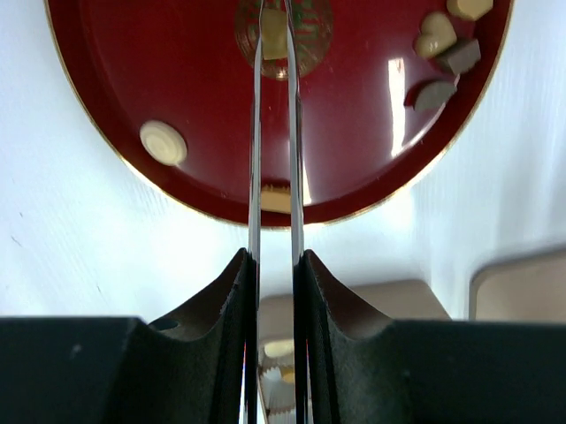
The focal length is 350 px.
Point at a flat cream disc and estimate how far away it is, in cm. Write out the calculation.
Location: (164, 142)
Opposite edges: (144, 123), (182, 161)
Apparent size = √((182 − 144)² + (161 − 123)²) = 54 px
Physical size ≈ 3.9 cm
Distance from the camera = focal length × physical size ÷ apparent size = 350 × 3.9 ÷ 54 = 25.3 cm
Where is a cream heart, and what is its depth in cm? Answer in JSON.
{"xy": [436, 35], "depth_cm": 24.2}
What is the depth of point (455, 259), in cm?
33.9
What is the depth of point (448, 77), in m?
0.260
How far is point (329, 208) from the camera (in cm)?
29.5
